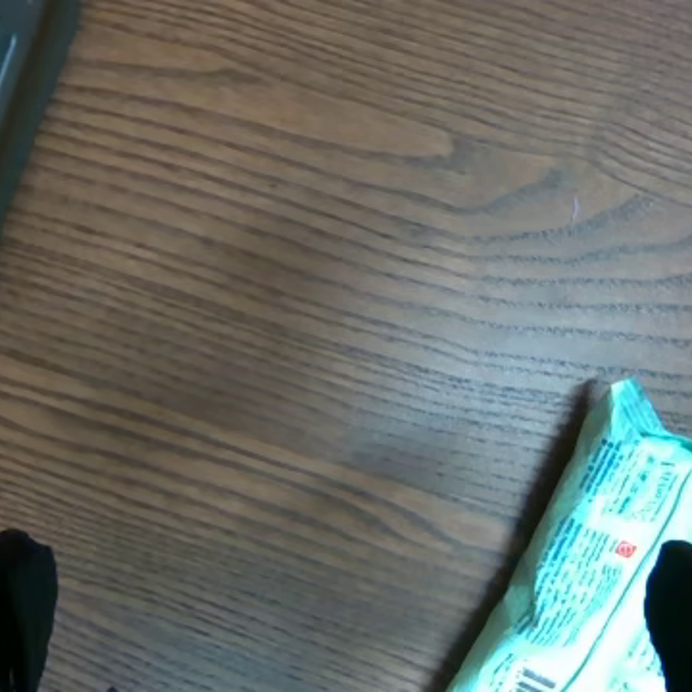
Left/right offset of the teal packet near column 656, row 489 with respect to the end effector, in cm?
9.2 centimeters to the right

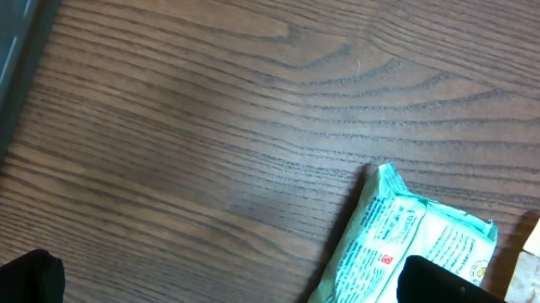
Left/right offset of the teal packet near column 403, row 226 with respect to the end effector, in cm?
9.2 centimeters to the right

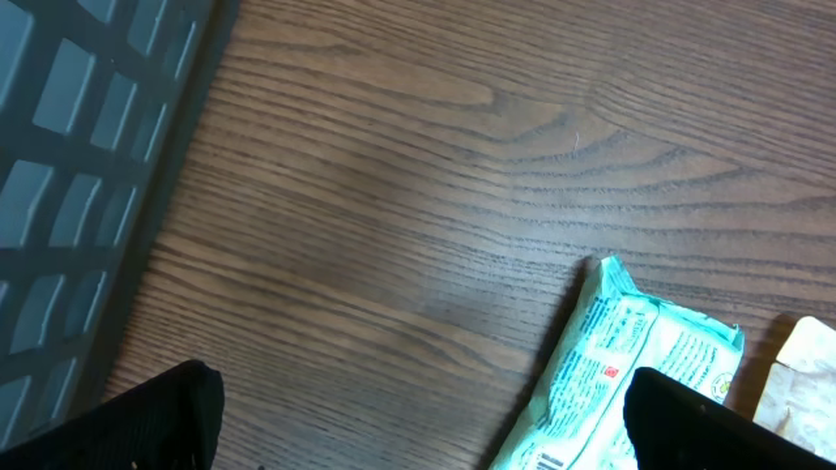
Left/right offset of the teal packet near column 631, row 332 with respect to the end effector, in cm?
9.2 centimeters to the right

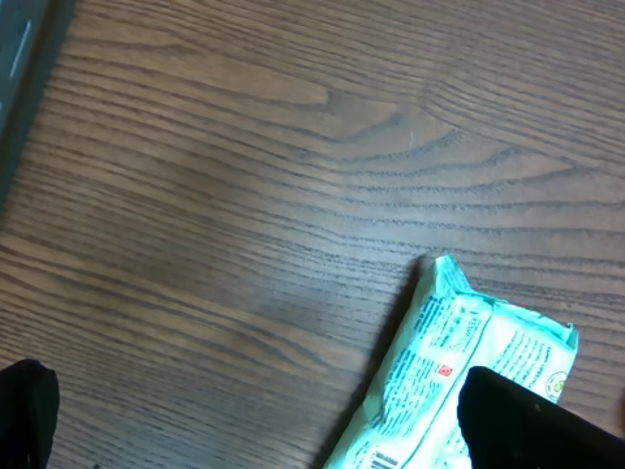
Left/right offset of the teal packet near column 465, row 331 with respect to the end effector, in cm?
9.2 centimeters to the right

